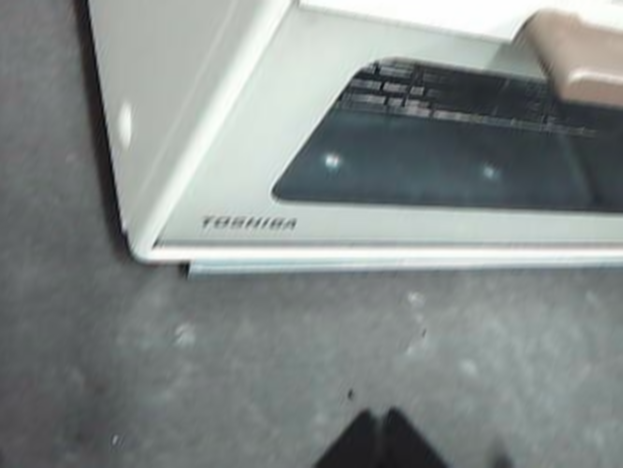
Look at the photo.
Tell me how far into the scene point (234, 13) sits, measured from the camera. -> Approx. 23.0 cm
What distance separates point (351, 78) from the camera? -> Approx. 25.3 cm
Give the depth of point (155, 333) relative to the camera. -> Approx. 34.7 cm
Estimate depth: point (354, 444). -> Approx. 10.8 cm
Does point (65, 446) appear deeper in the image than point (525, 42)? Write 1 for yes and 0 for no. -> 1
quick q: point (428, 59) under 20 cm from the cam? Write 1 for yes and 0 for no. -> 0
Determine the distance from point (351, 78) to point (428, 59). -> Approx. 2.5 cm
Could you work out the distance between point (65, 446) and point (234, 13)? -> Approx. 17.5 cm
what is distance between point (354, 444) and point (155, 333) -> Approx. 25.0 cm
